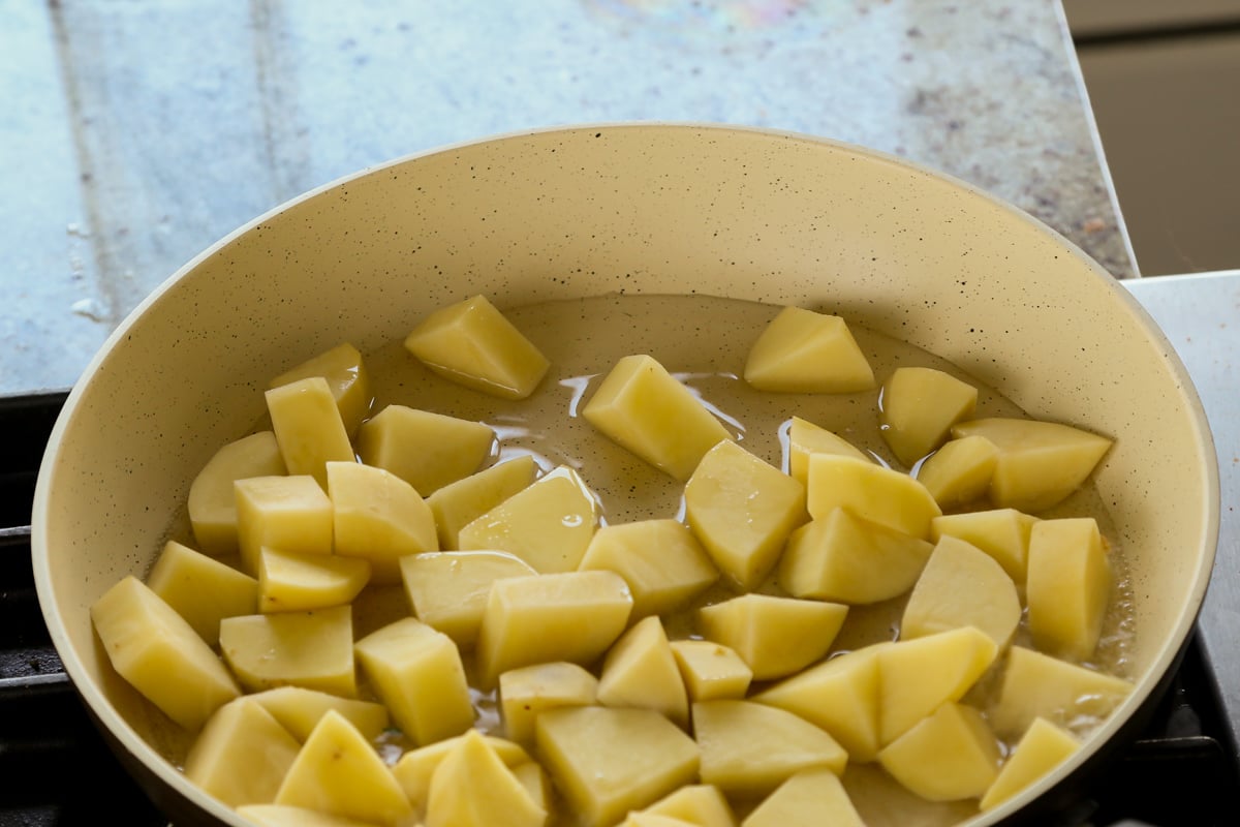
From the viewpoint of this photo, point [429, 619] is 43.7 centimetres away.
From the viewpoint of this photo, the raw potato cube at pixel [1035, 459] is 47.1 centimetres away.
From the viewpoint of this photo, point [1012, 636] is 43.3 centimetres away.
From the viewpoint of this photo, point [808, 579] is 44.7 centimetres away.
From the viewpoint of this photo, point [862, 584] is 44.8 centimetres away.
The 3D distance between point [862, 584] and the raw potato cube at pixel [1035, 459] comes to 5.8 centimetres.
